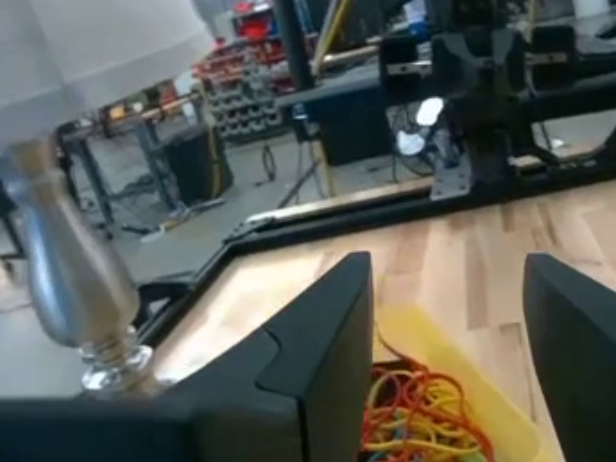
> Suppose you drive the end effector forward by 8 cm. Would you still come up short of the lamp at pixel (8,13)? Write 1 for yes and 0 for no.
1
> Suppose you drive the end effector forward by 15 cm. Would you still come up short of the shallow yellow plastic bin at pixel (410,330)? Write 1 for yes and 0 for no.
1
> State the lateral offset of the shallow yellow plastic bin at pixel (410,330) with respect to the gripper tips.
0.2 cm left
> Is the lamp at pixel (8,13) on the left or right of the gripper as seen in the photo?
Left
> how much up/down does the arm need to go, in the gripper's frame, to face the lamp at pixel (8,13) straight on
3.7 cm up
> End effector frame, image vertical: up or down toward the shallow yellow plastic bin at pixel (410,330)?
Down
